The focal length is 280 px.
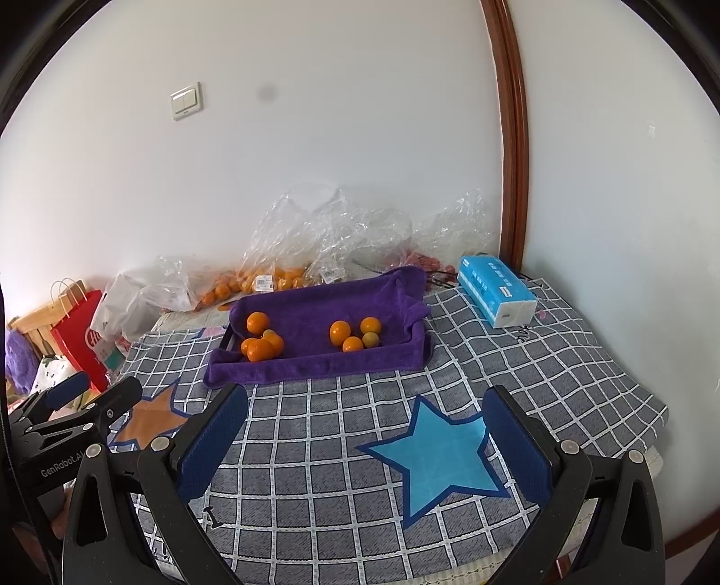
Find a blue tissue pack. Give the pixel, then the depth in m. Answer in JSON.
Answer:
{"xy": [497, 288], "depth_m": 0.420}

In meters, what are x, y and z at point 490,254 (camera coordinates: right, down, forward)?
(0.349, -0.148, 0.713)

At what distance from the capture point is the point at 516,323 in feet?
1.40

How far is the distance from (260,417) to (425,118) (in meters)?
0.69

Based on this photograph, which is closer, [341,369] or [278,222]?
[341,369]

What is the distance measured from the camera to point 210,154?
1.707 feet

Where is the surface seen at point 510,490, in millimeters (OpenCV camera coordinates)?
(153, 193, 215)

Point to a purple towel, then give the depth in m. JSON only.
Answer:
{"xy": [324, 302], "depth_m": 0.547}

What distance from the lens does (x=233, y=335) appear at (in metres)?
0.47

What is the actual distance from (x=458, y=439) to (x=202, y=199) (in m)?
0.73

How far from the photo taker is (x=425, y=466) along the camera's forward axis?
0.850 ft

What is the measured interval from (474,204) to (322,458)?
575mm

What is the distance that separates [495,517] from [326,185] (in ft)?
2.23

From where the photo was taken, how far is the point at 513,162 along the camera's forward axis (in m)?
0.56

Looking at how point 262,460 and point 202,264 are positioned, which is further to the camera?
point 202,264

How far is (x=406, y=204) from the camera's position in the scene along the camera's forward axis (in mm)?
643

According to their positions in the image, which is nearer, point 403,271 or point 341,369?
point 341,369

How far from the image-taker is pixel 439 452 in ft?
0.89

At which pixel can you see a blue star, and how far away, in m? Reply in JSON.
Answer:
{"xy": [437, 459], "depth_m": 0.264}

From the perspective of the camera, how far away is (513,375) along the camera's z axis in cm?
34.2
